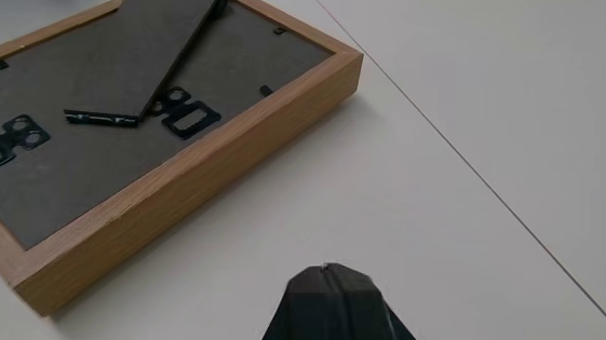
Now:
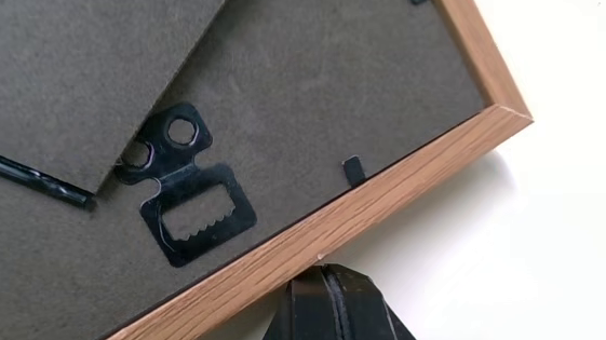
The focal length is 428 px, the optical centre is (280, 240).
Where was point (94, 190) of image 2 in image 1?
moved
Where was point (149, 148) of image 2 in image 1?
moved
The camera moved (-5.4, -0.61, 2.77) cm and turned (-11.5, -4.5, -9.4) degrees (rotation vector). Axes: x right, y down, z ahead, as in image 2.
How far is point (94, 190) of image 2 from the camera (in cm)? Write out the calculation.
Match in image 1: it moved, so can't triangulate
Depth by eye ≈ 8.5 cm
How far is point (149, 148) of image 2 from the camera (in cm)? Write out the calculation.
Match in image 1: it moved, so can't triangulate
Depth by eye ≈ 9.2 cm
